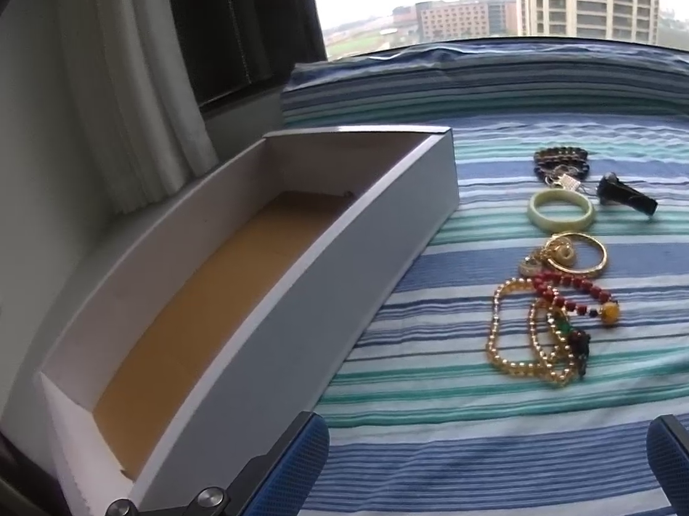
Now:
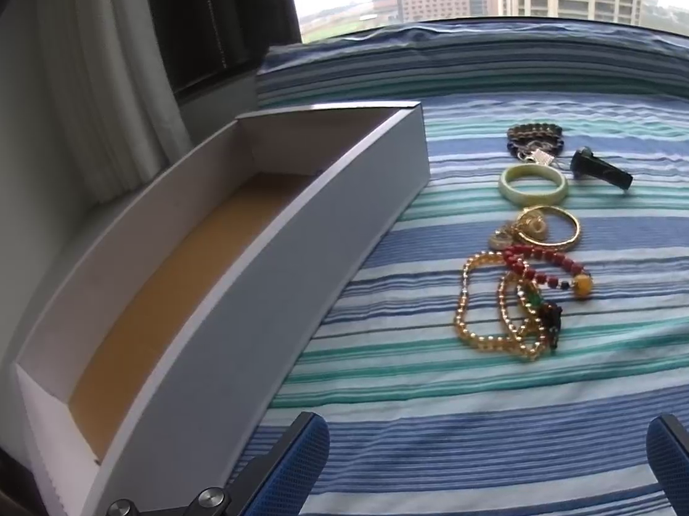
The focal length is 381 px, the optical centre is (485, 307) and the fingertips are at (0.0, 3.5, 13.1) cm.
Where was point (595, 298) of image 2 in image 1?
[622, 325]
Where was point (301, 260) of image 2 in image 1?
[338, 285]
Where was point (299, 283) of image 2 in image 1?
[335, 307]
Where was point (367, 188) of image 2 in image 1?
[401, 213]
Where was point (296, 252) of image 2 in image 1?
[333, 277]
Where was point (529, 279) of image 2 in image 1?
[558, 307]
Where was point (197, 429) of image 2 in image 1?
[232, 447]
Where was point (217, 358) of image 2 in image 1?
[254, 379]
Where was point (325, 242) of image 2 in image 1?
[360, 267]
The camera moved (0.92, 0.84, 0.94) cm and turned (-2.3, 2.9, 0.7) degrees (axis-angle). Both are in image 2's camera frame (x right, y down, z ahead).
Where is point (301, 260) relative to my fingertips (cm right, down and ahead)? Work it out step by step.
Match in image 1: (338, 285)
Lens distortion: too large to triangulate
Depth by eye ≈ 24.7 cm
Right of the camera ≈ -13.1 cm
Down from the camera ≈ -3.3 cm
From the fingertips = (right, down, depth) - fingertips = (-13.1, -3.3, 24.7) - (0.0, 3.5, 13.1) = (-13.1, -6.8, 11.6) cm
Between the fingers? no
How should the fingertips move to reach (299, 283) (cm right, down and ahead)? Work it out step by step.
Match in image 1: (335, 307)
Lens distortion: too large to triangulate
Depth by eye ≈ 25.1 cm
Right of the camera ≈ -13.4 cm
Down from the camera ≈ -1.7 cm
From the fingertips = (right, down, depth) - fingertips = (-13.4, -1.7, 25.1) - (0.0, 3.5, 13.1) = (-13.4, -5.2, 12.0) cm
Between the fingers? no
